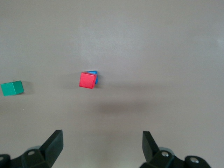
Exceeds 3 cm in width: the red block @ (87,79)? Yes or no?

Yes.

How far away from the viewer does the red block @ (87,79) sit? Give it in centimeters.

Its depth is about 45.8 cm.

